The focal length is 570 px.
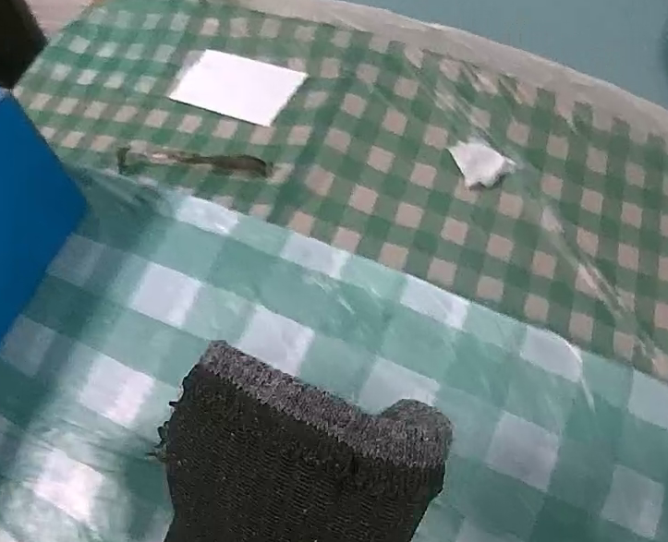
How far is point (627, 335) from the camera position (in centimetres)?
63.2

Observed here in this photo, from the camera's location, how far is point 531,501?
250mm

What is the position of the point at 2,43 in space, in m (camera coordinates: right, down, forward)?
(-0.723, -0.558, 1.069)

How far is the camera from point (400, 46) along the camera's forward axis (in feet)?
2.72

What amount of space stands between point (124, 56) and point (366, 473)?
990mm

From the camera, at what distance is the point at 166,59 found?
89.1cm

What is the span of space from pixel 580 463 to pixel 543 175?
1.841ft

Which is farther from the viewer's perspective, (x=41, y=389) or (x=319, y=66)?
(x=319, y=66)

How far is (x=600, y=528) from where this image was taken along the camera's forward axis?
0.24m

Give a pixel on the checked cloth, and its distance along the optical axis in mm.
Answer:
(632, 507), 245 mm

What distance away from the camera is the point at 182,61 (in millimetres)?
885

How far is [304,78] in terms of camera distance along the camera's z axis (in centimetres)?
82.9

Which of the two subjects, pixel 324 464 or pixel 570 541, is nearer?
pixel 324 464

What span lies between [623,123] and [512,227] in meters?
0.28

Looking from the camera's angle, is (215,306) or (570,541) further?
(215,306)

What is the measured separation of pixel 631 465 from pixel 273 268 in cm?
22.0

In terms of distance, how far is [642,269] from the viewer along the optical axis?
0.67m

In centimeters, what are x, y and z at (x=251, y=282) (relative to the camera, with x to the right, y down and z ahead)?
(-4.4, 0.6, 30.7)
